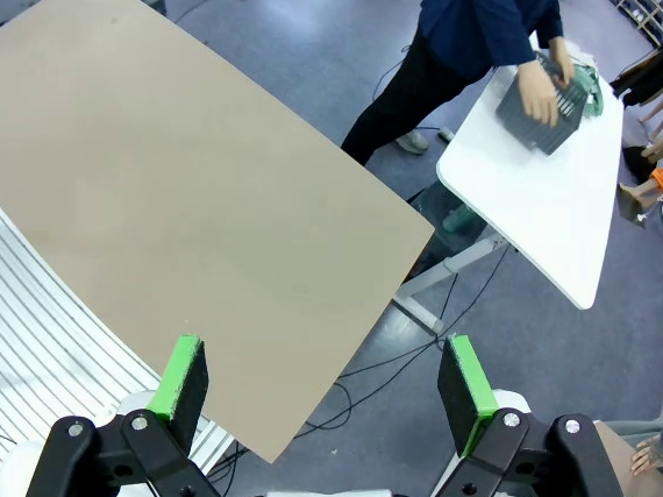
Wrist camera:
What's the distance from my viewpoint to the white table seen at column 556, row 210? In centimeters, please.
106.9 centimeters
